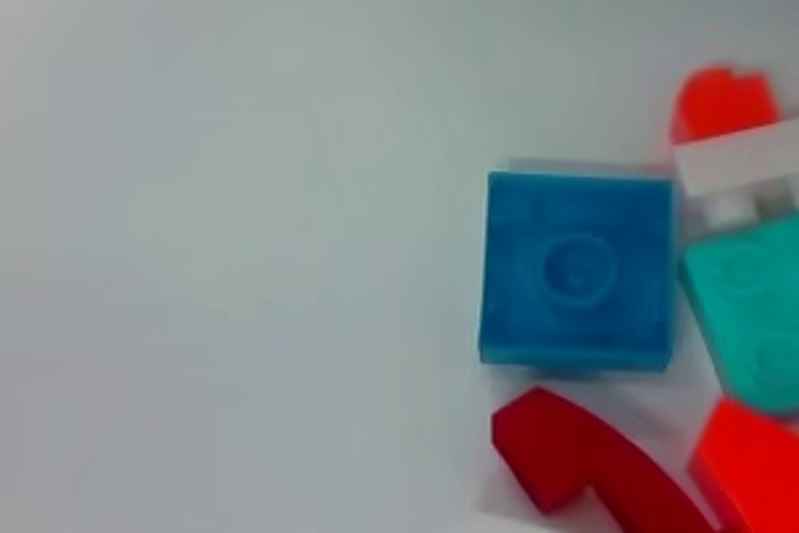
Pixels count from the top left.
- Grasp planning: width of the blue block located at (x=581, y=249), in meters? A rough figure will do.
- approx. 0.03 m
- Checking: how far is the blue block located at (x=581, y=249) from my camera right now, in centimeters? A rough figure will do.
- approx. 27 cm
